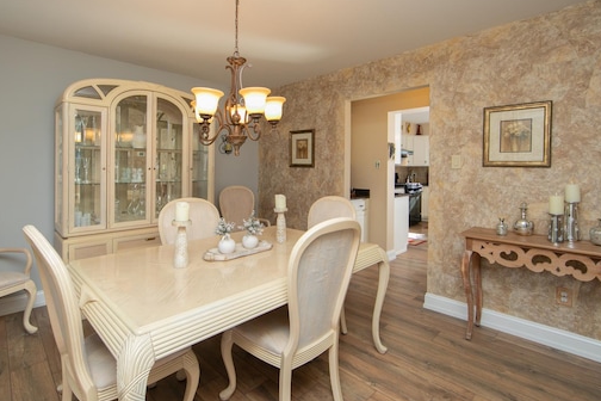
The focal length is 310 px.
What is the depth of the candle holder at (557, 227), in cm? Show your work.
Edges: (556, 214), (556, 243)
True size ≈ 19.6 cm
Apparent size = 243 - 214 = 29 px
Depth = focal length * true size / apparent size = 310 * 19.6 / 29 = 209.5 cm
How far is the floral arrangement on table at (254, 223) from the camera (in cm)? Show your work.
Edges: (248, 217), (260, 234)
True size ≈ 14.0 cm
Apparent size = sqrt((260 - 248)^2 + (234 - 217)^2) = 21 px
Depth = focal length * true size / apparent size = 310 * 14.0 / 21 = 206.7 cm
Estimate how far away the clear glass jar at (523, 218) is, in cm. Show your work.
Edges: (527, 203), (516, 233)
True size ≈ 23.1 cm
Apparent size = sqrt((527 - 516)^2 + (233 - 203)^2) = 32 px
Depth = focal length * true size / apparent size = 310 * 23.1 / 32 = 223.8 cm
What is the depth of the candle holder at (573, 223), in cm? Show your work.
Edges: (573, 202), (572, 243)
True size ≈ 27.6 cm
Apparent size = sqrt((573 - 572)^2 + (243 - 202)^2) = 41 px
Depth = focal length * true size / apparent size = 310 * 27.6 / 41 = 208.7 cm
